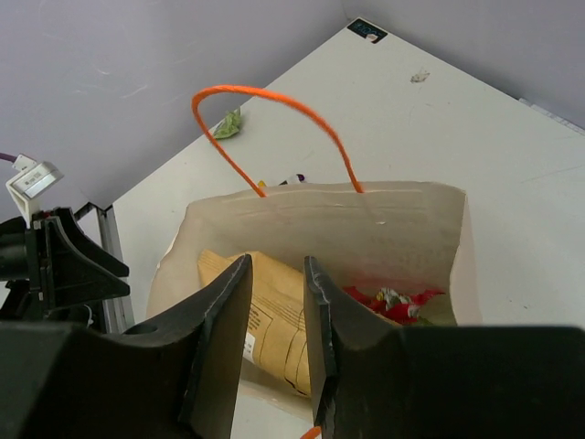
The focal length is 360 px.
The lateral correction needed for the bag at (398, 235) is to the right.
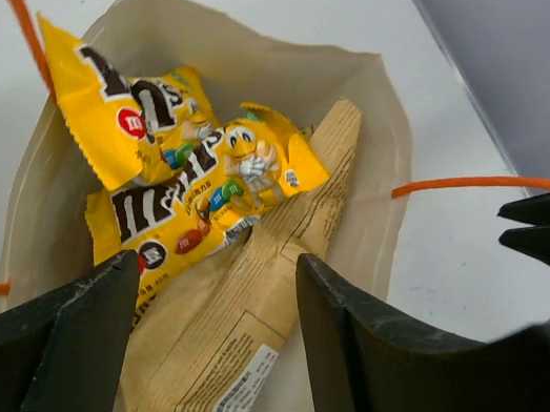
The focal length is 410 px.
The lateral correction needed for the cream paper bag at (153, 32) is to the left.
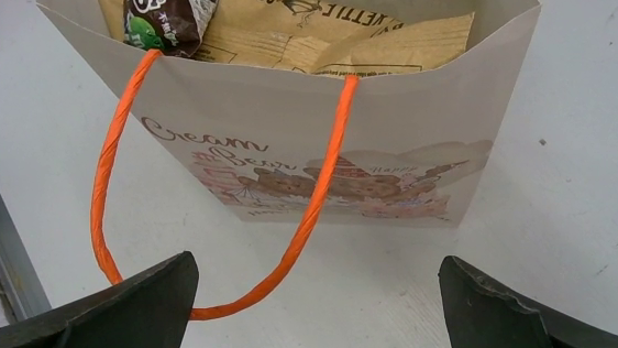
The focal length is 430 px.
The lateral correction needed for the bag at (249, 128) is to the left.
